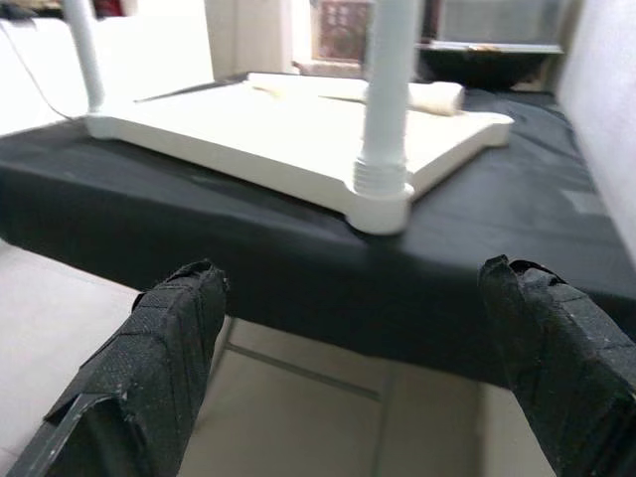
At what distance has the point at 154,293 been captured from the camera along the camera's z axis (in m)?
0.084

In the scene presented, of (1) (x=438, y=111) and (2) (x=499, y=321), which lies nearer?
(2) (x=499, y=321)

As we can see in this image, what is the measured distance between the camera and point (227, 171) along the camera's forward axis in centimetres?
44.8

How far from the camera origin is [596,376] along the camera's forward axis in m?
0.063

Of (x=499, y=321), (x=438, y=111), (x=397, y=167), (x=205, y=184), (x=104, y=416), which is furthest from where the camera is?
(x=438, y=111)

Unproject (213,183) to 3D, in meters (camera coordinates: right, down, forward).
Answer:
(-0.112, -0.056, 0.434)

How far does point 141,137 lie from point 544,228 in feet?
1.582

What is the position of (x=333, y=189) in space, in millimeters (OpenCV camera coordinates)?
(15, -42, 367)

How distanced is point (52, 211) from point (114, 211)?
0.102 meters

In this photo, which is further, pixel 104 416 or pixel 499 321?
pixel 499 321

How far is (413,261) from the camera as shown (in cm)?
31.3

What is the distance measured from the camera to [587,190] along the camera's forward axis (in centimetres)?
43.1

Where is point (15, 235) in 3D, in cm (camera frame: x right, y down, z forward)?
(-37.6, 0.0, 50.0)

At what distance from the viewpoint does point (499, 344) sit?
9.4 cm

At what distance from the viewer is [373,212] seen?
330 millimetres

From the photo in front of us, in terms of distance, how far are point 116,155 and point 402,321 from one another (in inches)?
16.45

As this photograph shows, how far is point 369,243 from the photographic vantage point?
330 millimetres

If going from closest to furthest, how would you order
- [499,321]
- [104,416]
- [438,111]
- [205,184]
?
[104,416], [499,321], [205,184], [438,111]

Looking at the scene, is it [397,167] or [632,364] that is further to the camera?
[397,167]

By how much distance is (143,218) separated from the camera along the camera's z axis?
15.87 inches

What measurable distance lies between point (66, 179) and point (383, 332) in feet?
1.254

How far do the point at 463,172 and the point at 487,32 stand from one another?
0.617m

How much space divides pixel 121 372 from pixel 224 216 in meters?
0.317
